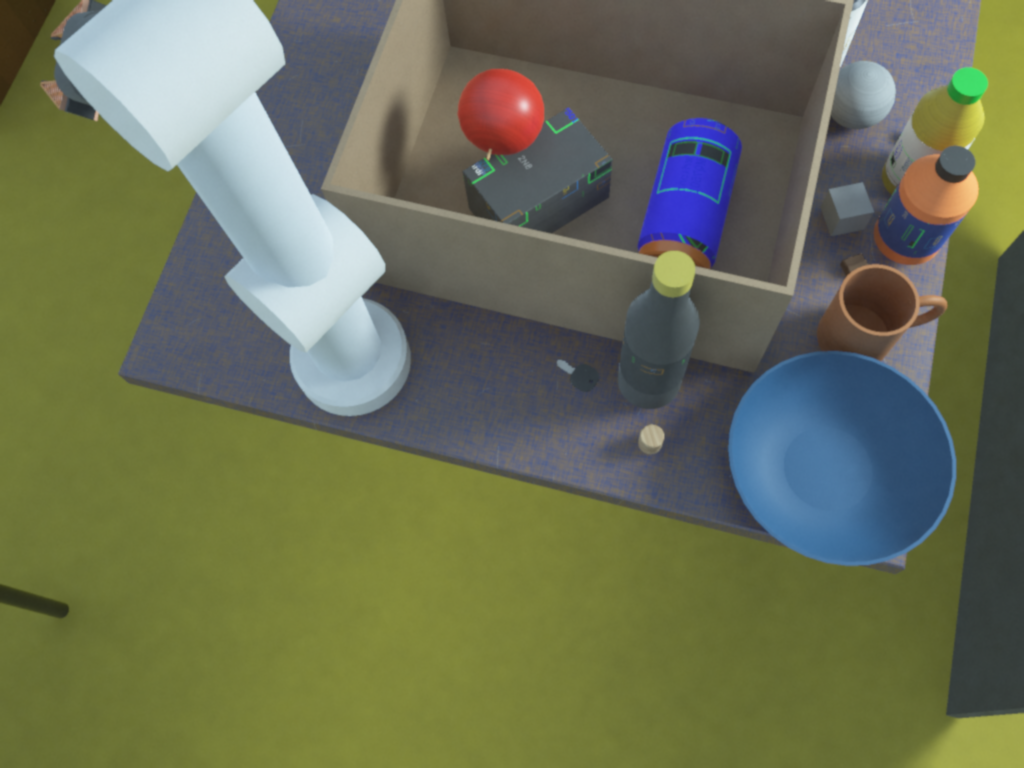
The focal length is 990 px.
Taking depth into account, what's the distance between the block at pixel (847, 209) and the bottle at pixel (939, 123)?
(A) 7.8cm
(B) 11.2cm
(B) 11.2cm
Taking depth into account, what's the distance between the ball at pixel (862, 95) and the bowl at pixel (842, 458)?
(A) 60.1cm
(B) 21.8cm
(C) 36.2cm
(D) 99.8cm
(C) 36.2cm
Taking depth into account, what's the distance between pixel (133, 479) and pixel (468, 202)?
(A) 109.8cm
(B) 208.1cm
(A) 109.8cm
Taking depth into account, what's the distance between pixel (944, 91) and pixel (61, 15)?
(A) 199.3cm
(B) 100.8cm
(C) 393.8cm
(A) 199.3cm
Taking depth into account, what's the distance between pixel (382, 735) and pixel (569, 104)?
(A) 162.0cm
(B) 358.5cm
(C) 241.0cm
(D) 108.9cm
(D) 108.9cm
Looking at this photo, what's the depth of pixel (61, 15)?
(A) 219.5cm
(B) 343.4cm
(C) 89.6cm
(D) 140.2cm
(A) 219.5cm
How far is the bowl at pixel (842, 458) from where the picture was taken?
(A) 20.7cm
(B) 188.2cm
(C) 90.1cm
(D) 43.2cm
(C) 90.1cm
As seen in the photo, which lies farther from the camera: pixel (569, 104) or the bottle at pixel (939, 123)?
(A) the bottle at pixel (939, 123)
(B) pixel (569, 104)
(B) pixel (569, 104)
